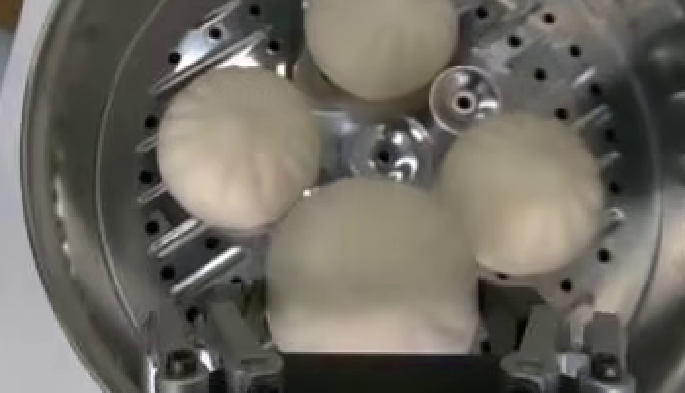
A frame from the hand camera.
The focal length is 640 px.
Operator: Farther one, the point at <656, 59> or the point at <660, 374>? Format: JSON
Robot: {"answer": "point at <656, 59>"}
Operator: I'm checking: the point at <456, 71> further than 50 cm from the camera? Format: JSON
Robot: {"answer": false}
Operator: Distance of the point at <621, 92> relative to the point at <456, 71>? Use centimeters. Format: JSON
Robot: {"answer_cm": 8.5}
Operator: what depth is the point at <278, 159> at
Use centimeters. Format: JSON
Robot: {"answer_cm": 28.2}
Operator: I need to know: is the point at <237, 43> over 70 cm from the camera? Format: JSON
Robot: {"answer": false}
Operator: Length of the straight line joining the point at <278, 159> and the point at <656, 59>? Use centimeters. Format: JSON
Robot: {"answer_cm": 18.6}
